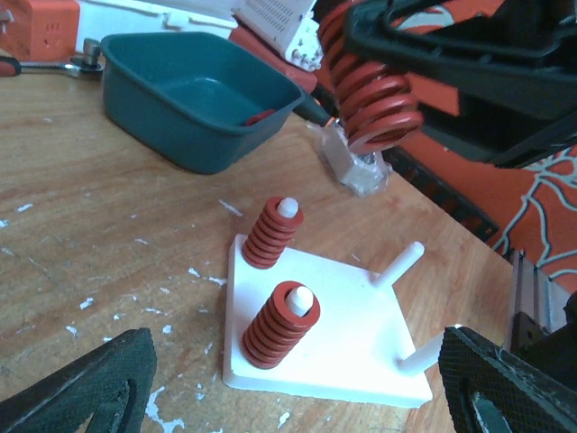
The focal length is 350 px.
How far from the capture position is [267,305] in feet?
0.642

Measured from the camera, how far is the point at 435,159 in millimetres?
665

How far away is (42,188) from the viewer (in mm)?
250

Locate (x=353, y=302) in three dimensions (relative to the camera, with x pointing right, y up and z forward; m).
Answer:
(0.050, -0.069, 0.297)

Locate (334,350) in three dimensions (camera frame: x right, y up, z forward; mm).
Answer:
(29, -93, 251)

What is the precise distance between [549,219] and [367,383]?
0.536 metres

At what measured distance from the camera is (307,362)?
23.3cm

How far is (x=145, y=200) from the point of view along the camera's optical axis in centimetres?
29.0

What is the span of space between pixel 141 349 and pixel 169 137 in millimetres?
263

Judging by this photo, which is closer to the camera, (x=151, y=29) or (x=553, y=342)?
(x=553, y=342)

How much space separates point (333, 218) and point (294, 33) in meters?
0.369

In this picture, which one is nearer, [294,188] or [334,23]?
[334,23]

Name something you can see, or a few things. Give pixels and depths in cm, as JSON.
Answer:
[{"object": "white peg board", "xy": [352, 335], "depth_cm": 26.9}]

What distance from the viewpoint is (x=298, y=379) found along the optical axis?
221 millimetres

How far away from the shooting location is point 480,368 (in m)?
0.074

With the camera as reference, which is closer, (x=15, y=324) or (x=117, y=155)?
(x=15, y=324)

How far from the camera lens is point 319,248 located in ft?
1.167

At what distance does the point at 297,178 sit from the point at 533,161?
301 millimetres
